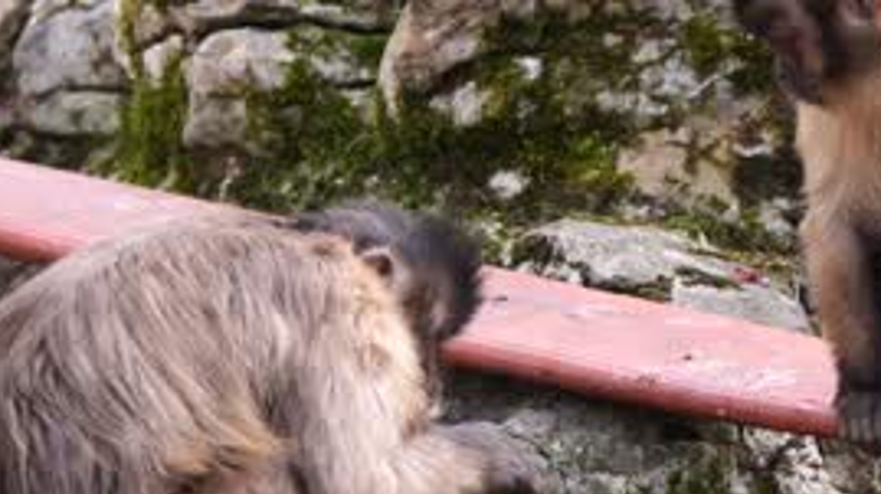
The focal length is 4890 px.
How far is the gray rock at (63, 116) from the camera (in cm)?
1535.1
